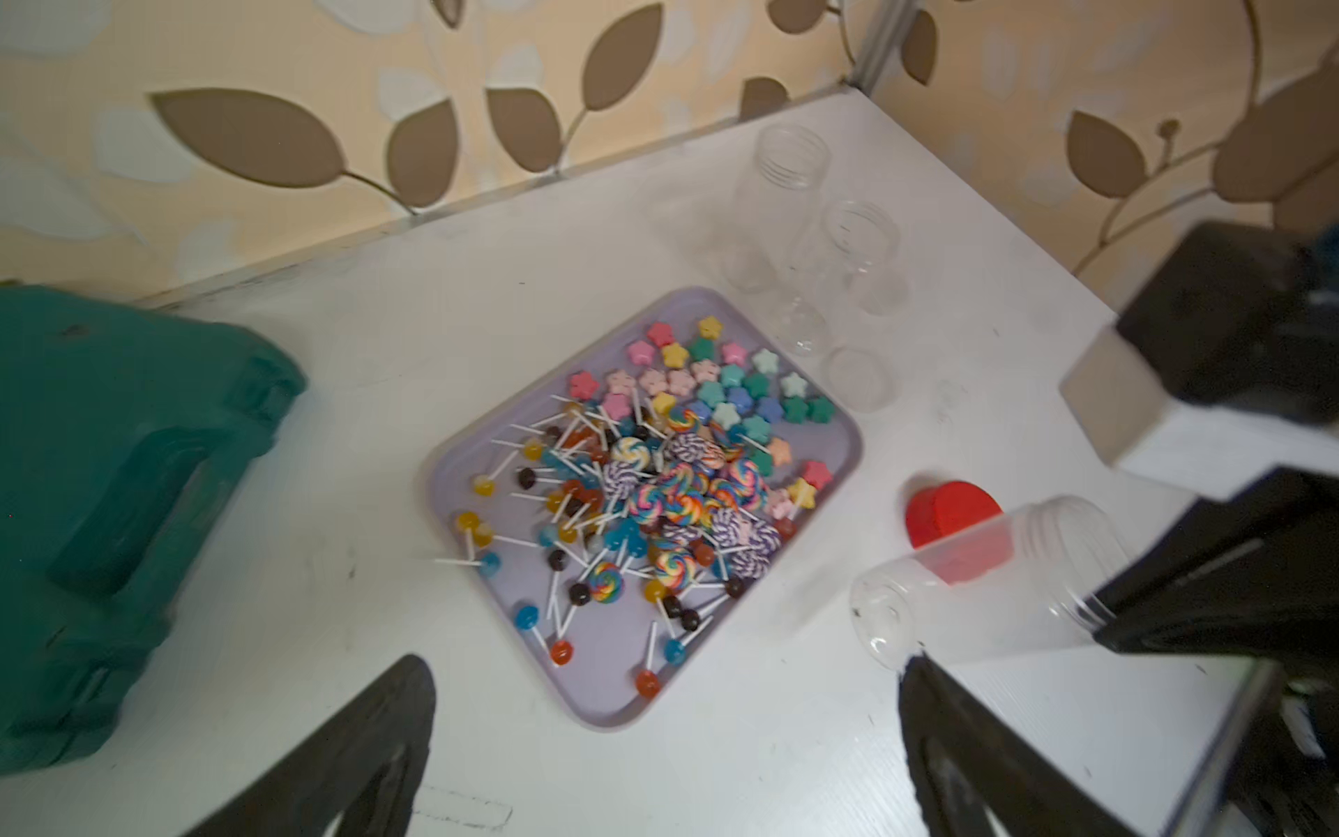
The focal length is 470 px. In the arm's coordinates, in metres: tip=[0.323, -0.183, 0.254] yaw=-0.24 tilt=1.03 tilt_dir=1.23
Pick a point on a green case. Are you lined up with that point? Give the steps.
Green case: pixel (146, 402)
Going straight down, the gripper lands at: (609, 709)
Gap right in the image: about -0.297 m
Gap up in the image: about 0.151 m
Image right, in the arm's axes = (cos(yaw), sin(yaw)) = (cos(-0.24), sin(-0.24)) = (0.971, -0.238)
Image up, in the arm's axes = (-sin(yaw), cos(yaw)) = (0.238, 0.971)
Move = gap right * image right + gap up * image up = -0.297 * (0.971, -0.238) + 0.151 * (0.238, 0.971) = (-0.252, 0.217) m
Target = tip + move = (0.323, -0.183) + (-0.252, 0.217) = (0.071, 0.034) m
Distance to move = sqrt((-0.252)^2 + 0.217^2) = 0.333 m
Lined up (within 0.02 m)? 0.333 >= 0.02, so no
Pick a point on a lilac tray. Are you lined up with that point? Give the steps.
Lilac tray: pixel (607, 635)
Going straight down, the gripper lands at: (609, 709)
Gap right in the image: about -0.005 m
Gap up in the image: about 0.040 m
Image right, in the arm's axes = (cos(yaw), sin(yaw)) = (cos(-0.24), sin(-0.24)) = (0.971, -0.238)
Image up, in the arm's axes = (-sin(yaw), cos(yaw)) = (0.238, 0.971)
Move = gap right * image right + gap up * image up = -0.005 * (0.971, -0.238) + 0.040 * (0.238, 0.971) = (0.005, 0.040) m
Target = tip + move = (0.323, -0.183) + (0.005, 0.040) = (0.328, -0.143) m
Distance to move = sqrt(0.005^2 + 0.040^2) = 0.040 m
Lined up (within 0.02 m)? 0.040 >= 0.02, so no
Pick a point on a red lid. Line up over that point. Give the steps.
Red lid: pixel (950, 507)
Going straight down, the gripper lands at: (609, 709)
Gap right in the image: about 0.257 m
Gap up in the image: about 0.128 m
Image right, in the arm's axes = (cos(yaw), sin(yaw)) = (cos(-0.24), sin(-0.24)) = (0.971, -0.238)
Image up, in the arm's axes = (-sin(yaw), cos(yaw)) = (0.238, 0.971)
Move = gap right * image right + gap up * image up = 0.257 * (0.971, -0.238) + 0.128 * (0.238, 0.971) = (0.280, 0.063) m
Target = tip + move = (0.323, -0.183) + (0.280, 0.063) = (0.603, -0.120) m
Distance to move = sqrt(0.280^2 + 0.063^2) = 0.287 m
Lined up before the move (within 0.02 m)? 0.287 >= 0.02, so no
